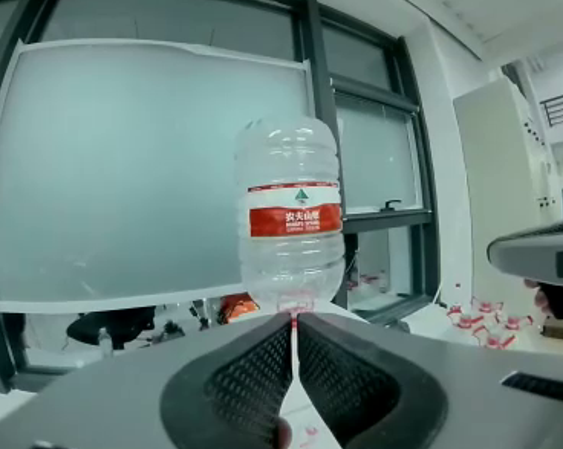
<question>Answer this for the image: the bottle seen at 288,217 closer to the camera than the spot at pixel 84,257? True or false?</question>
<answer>True</answer>
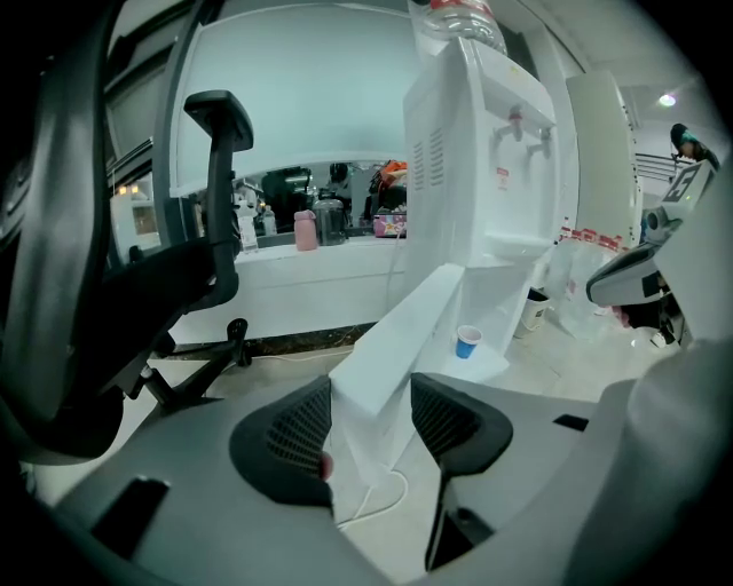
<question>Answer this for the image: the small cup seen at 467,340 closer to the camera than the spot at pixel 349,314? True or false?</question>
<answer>True</answer>
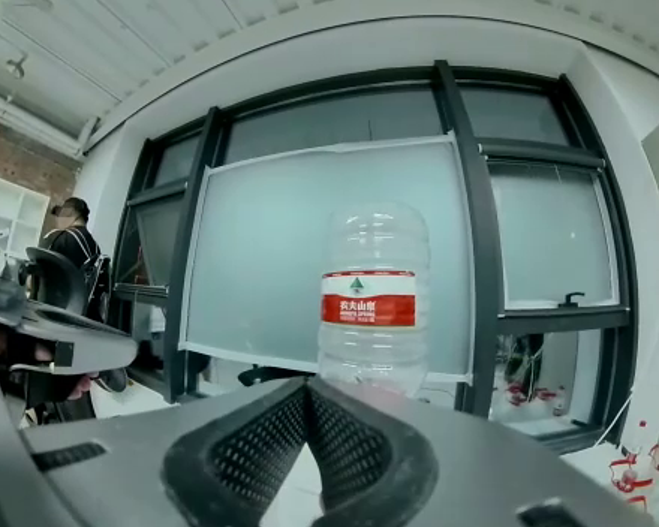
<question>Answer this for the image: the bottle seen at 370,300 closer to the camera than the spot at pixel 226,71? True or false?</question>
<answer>True</answer>
